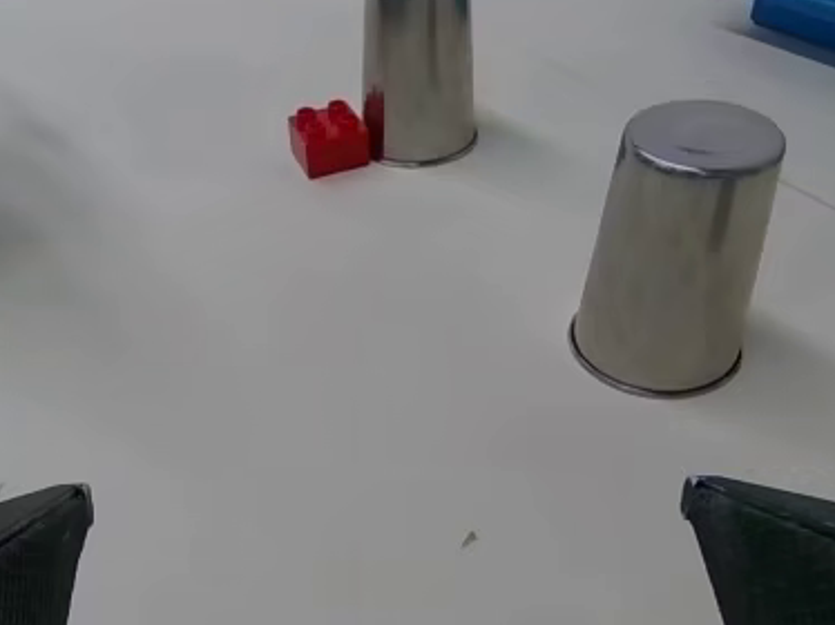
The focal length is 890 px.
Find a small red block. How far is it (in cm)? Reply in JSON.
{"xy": [331, 137], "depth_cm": 41.9}
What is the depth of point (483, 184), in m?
0.412
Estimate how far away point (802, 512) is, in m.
0.083
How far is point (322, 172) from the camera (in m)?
0.429
